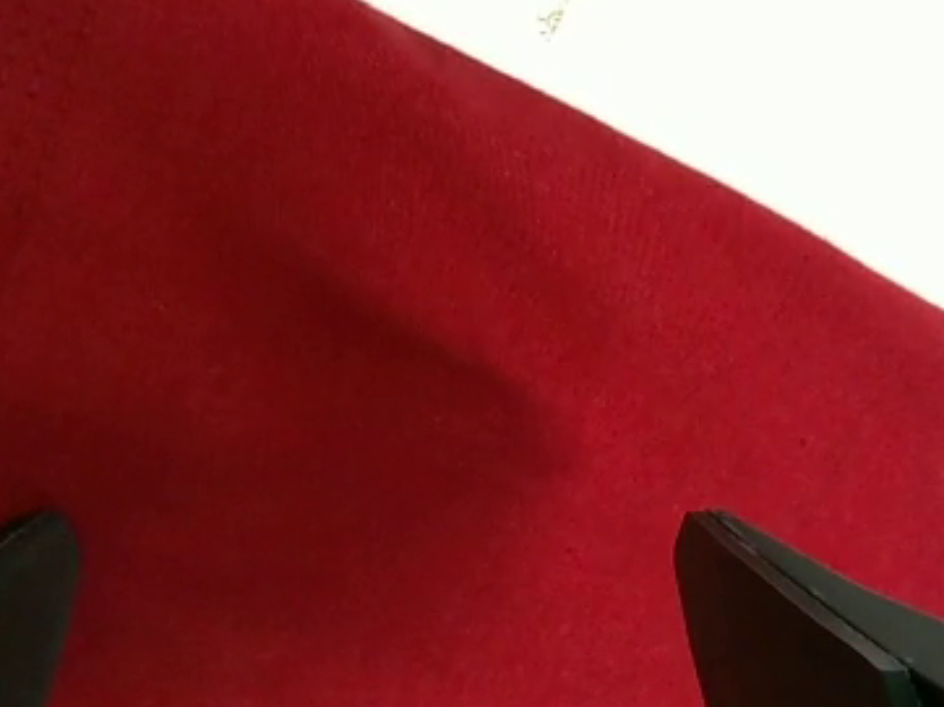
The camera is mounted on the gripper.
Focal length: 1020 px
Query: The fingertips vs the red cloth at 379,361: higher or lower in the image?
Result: lower
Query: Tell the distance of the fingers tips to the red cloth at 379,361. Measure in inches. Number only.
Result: 1.1
